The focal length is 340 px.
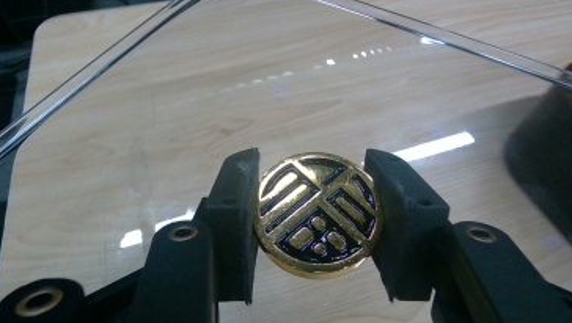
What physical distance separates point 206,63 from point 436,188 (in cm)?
21.0

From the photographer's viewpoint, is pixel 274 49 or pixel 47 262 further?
pixel 274 49

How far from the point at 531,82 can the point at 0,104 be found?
1.46 m

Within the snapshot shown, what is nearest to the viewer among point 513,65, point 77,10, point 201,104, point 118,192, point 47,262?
point 47,262

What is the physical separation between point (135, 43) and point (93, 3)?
1.50 metres

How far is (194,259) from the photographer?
0.209 feet

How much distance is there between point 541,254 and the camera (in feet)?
0.65

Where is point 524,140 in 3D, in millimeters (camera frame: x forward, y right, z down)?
(224, 156, -14)

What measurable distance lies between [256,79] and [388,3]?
0.628 feet

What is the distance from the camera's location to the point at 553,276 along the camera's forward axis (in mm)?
191

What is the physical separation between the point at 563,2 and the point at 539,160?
29.2cm

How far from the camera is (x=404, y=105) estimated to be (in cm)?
27.4

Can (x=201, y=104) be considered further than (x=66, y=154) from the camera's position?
Yes

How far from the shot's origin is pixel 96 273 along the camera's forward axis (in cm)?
18.2

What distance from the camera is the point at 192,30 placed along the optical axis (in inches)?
12.96

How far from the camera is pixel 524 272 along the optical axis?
60mm

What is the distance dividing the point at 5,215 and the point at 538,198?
333 millimetres

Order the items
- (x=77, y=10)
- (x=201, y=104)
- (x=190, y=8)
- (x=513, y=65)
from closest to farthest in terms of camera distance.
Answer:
(x=201, y=104) → (x=513, y=65) → (x=190, y=8) → (x=77, y=10)

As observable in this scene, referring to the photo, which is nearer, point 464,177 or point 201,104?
point 464,177

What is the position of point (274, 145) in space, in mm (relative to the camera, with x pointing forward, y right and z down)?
(243, -8, -12)

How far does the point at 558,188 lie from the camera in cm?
20.4

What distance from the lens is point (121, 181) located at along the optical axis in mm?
219

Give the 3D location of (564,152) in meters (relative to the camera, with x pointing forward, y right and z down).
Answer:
(0.196, 0.159, -0.005)
